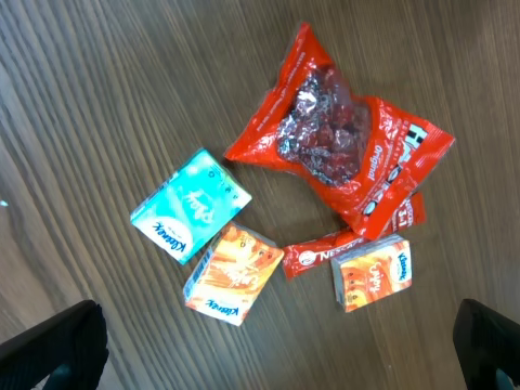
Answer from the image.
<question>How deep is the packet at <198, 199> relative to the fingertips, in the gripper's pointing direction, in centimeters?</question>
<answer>15.5 centimeters</answer>
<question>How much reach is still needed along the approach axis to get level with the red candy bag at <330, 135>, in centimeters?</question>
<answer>18.9 centimeters</answer>
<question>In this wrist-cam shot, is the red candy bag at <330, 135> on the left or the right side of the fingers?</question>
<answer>right</answer>
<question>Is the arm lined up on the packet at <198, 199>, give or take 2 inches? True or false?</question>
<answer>false</answer>
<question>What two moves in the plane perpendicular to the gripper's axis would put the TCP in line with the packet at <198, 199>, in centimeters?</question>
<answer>left 5.8 centimeters, down 4.2 centimeters</answer>
